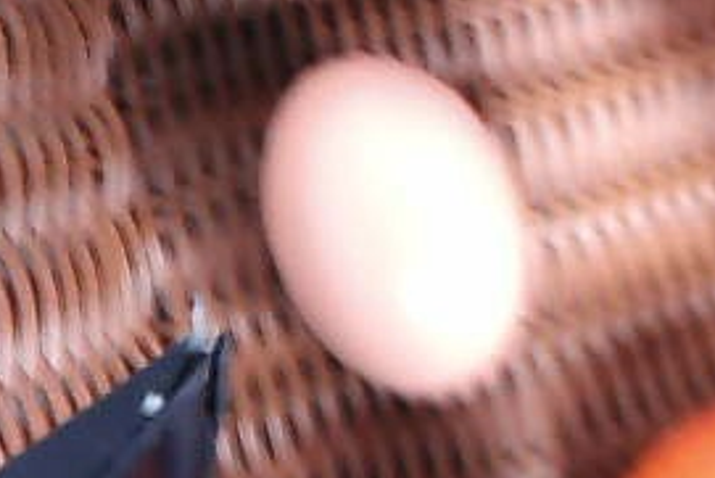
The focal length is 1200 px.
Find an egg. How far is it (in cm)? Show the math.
Pixel: (394, 217)
Opposite edges: (393, 62), (393, 389)
Size in pixels = 389 − 62 = 327 px
True size ≈ 5.5 cm
Depth = focal length × true size / size in pixels = 1200 × 5.5 / 327 = 20.2 cm
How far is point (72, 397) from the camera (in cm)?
20.5
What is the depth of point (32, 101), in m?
0.215
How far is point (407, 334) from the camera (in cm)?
19.6
